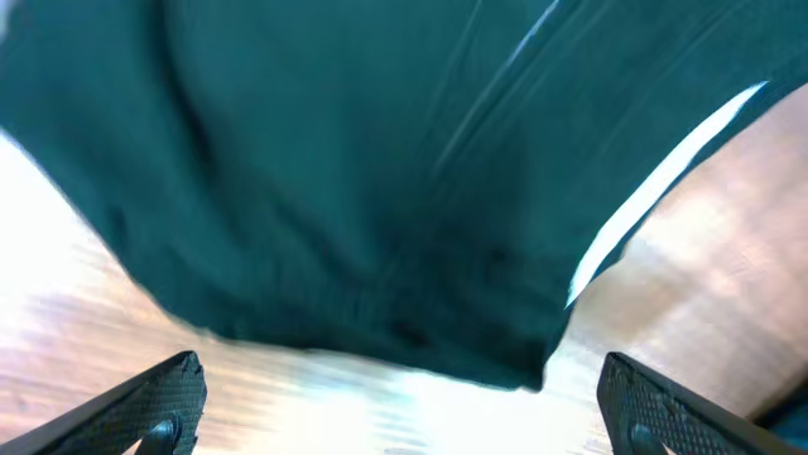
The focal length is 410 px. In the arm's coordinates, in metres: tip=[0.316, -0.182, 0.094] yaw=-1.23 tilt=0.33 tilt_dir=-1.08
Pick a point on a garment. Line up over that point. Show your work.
Garment: at (349, 168)
Where the gripper would land: (330, 217)
Error right in the picture ≈ 0.010 m
Error up in the picture ≈ 0.021 m
Picture right, in the arm's axes = (cos(yaw), sin(yaw)) = (cos(-1.23), sin(-1.23)) = (0.334, -0.942)
Picture up, in the arm's axes = (-sin(yaw), cos(yaw)) = (0.942, 0.334)
Move = error right × picture right + error up × picture up = 0.010 × (0.334, -0.942) + 0.021 × (0.942, 0.334) = (0.023, -0.002) m
Goal = tip + move = (0.316, -0.182) + (0.023, -0.002) = (0.339, -0.184) m
Distance to move = √(0.023² + (-0.002)²) = 0.023 m
Lined up before the move (within 0.02 m)? 0.023 ≥ 0.02, so no
